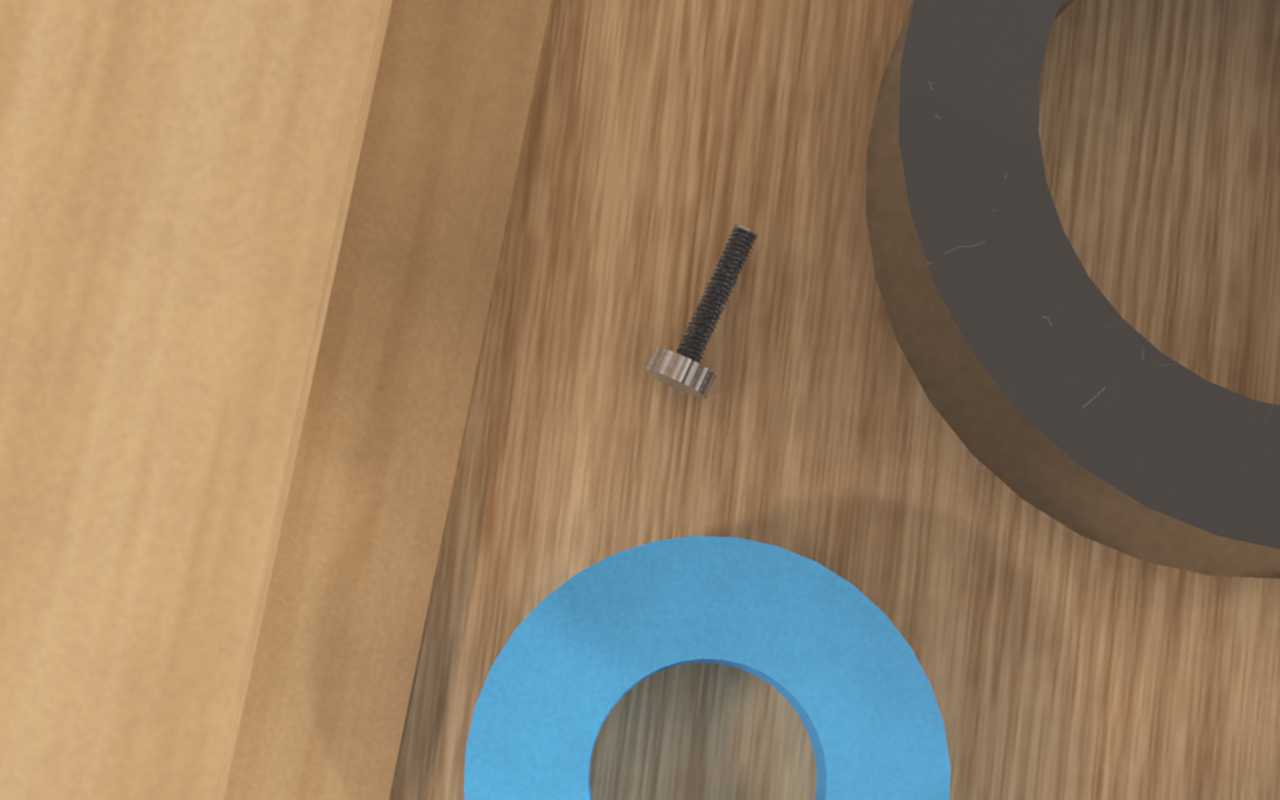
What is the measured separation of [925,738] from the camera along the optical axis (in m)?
0.360

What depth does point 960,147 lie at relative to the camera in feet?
1.118

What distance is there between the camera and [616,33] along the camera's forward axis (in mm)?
392

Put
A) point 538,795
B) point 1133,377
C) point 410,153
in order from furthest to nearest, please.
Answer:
point 410,153
point 538,795
point 1133,377

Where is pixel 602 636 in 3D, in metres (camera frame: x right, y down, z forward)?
(-0.005, 0.032, 0.362)

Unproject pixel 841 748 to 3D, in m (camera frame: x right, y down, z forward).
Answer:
(0.027, 0.047, 0.360)

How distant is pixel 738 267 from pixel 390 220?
5.0 centimetres

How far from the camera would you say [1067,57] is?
15.41 inches

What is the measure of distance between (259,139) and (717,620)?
15.9cm

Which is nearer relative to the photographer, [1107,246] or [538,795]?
[538,795]

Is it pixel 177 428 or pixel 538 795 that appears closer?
pixel 177 428

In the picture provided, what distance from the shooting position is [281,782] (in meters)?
0.373

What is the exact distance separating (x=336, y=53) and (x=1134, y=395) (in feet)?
0.490

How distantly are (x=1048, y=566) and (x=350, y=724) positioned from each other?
101mm

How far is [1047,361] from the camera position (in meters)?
0.337

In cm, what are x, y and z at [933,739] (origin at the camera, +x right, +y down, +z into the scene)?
(3.9, 4.5, 36.0)

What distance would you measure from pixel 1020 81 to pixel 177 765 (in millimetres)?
170

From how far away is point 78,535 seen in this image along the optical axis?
0.700 ft

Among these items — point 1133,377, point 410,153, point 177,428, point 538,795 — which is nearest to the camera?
point 177,428

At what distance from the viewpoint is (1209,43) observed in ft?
1.286

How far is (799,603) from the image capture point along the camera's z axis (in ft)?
1.189

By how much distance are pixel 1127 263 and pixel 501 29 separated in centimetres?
9.6

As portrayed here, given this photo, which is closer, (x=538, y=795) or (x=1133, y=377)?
(x=1133, y=377)
